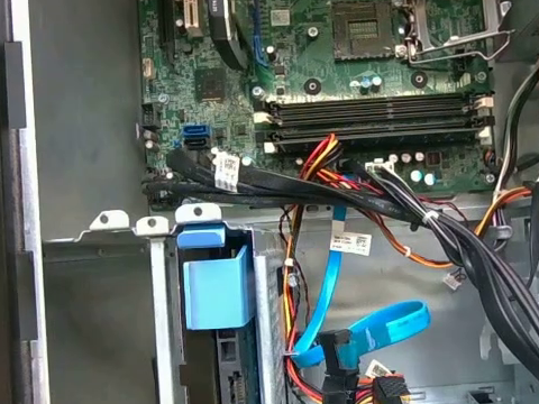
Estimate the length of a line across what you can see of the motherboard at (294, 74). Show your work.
Real size ≈ 24.1 cm
Opposite edges: (143, 74), (489, 74)
Size in pixels = 489 − 143 = 346 px
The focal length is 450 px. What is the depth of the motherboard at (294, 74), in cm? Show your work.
Depth = focal length × real size / size in pixels = 450 × 24.1 / 346 = 31.3 cm
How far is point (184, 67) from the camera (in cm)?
31.2
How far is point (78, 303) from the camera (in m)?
0.223
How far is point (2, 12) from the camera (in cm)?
15.8
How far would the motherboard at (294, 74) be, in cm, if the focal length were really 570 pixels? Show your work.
Depth = focal length × real size / size in pixels = 570 × 24.1 / 346 = 39.7 cm
